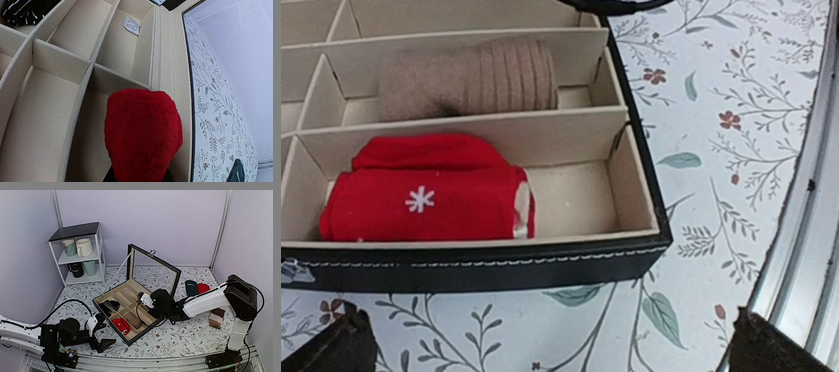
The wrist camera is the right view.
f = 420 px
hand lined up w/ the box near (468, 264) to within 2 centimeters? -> no
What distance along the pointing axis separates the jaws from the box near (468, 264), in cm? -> ~5.6 centimeters
